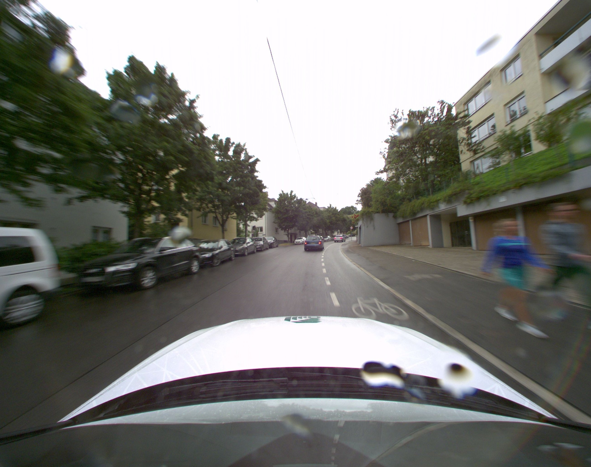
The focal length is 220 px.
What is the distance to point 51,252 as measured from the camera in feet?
15.4

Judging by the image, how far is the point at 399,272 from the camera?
7883mm

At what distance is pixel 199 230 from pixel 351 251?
1459 cm

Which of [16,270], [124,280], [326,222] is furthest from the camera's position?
[326,222]

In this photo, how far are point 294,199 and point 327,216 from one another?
2429 cm

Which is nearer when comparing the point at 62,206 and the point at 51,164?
the point at 51,164

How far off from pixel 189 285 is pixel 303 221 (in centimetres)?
4508

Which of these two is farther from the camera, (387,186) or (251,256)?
(387,186)

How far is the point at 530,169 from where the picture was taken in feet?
35.2

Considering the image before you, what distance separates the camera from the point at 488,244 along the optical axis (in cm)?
358

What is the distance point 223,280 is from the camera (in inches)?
286

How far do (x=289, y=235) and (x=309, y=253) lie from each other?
90.6 feet

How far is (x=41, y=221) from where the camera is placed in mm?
9568

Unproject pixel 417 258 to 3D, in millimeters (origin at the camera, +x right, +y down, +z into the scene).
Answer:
(5744, 1290, 10774)

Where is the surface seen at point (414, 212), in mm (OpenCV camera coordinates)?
(9766, -1636, 18759)

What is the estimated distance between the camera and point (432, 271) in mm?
7555

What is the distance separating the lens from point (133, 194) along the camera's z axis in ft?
32.5

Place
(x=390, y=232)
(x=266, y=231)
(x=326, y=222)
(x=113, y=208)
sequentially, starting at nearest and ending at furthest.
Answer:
1. (x=113, y=208)
2. (x=390, y=232)
3. (x=266, y=231)
4. (x=326, y=222)

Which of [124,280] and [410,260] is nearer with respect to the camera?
[124,280]

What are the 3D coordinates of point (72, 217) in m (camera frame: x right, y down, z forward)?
(-11.15, -0.71, 10.84)

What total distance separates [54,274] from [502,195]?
16.2 meters

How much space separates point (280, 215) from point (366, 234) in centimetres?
2180

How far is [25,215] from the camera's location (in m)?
9.06
